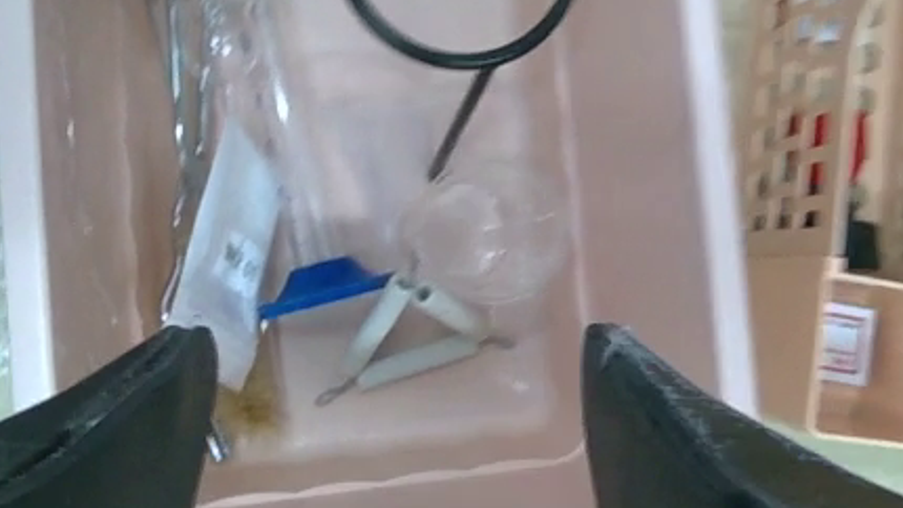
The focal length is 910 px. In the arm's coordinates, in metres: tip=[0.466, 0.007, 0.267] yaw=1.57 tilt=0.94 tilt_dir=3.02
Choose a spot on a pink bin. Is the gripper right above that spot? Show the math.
Pink bin: at (22, 103)
Where the gripper would land: (323, 308)
Error right in the image ≈ -0.090 m
Error up in the image ≈ 0.059 m
Image right, in the arm's axes = (cos(yaw), sin(yaw)) = (cos(1.57), sin(1.57)) = (0.001, 1.000)
Image up, in the arm's axes = (-sin(yaw), cos(yaw)) = (-1.000, 0.001)
Move = error right × image right + error up × image up = -0.090 × (0.001, 1.000) + 0.059 × (-1.000, 0.001) = (-0.059, -0.090) m
Target = tip + move = (0.466, 0.007) + (-0.059, -0.090) = (0.407, -0.083) m
Distance to move = √((-0.059)² + (-0.090)²) = 0.108 m
Lined up (within 0.02 m)? 0.108 ≥ 0.02, so no
